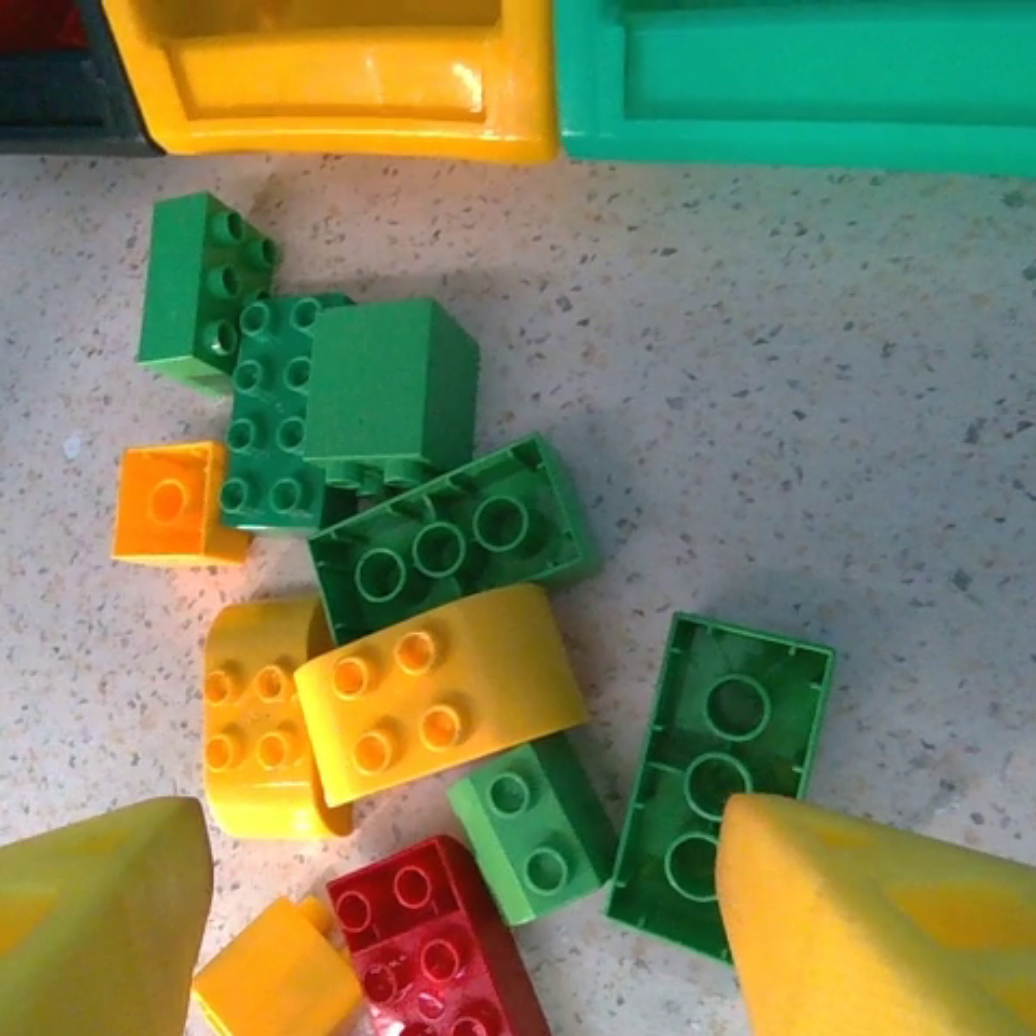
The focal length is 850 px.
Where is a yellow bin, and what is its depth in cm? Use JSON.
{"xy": [383, 76], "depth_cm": 19.9}
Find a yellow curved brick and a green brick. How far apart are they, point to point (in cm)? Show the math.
Yellow curved brick: pixel (462, 680), depth ~ 17.1 cm
Green brick: pixel (529, 810), depth ~ 17.1 cm
Offset in the image plane ~ 3.0 cm
Depth offset = 17.1 - 17.1 = 0.0 cm
Straight-line distance = sqrt(offset in the image plane**2 + depth offset**2) = sqrt(3.0**2 + 0.0**2) = 3.0 cm
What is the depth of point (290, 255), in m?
0.254
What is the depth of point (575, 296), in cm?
21.7
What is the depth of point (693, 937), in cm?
16.3
